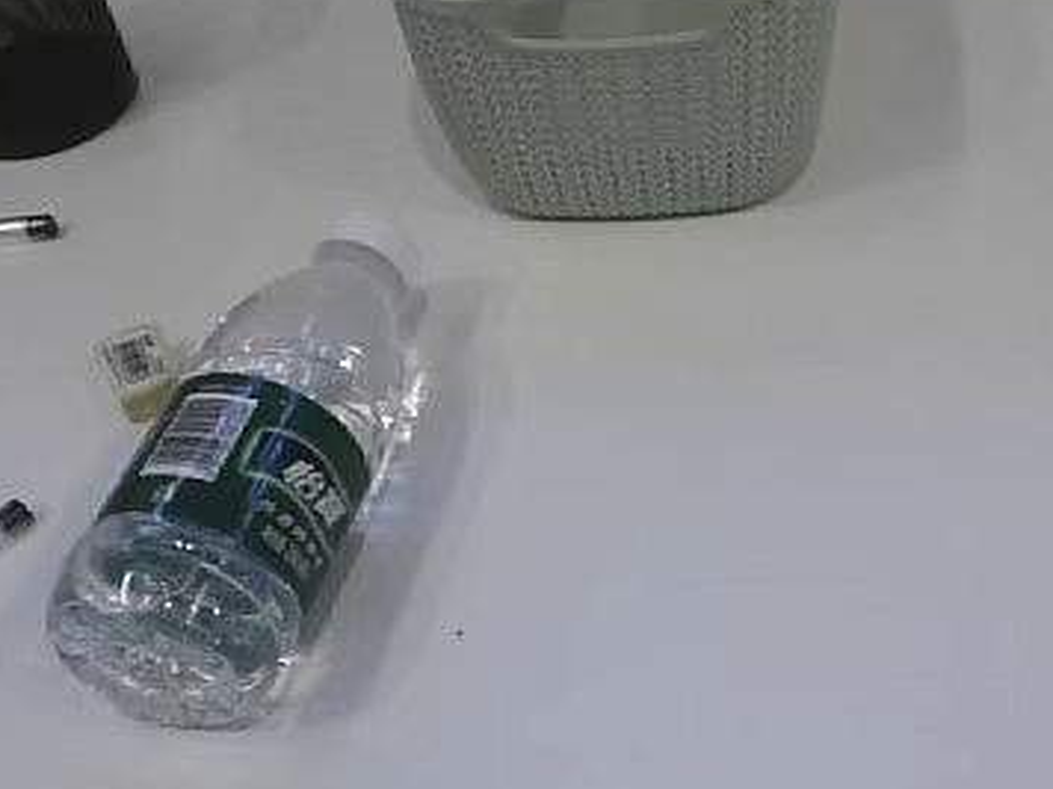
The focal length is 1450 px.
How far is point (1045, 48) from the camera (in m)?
0.582
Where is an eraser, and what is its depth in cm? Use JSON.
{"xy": [137, 361], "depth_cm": 48.1}
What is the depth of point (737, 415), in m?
0.466
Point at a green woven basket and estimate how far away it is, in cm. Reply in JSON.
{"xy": [613, 93], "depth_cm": 47.7}
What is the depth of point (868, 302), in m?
0.495
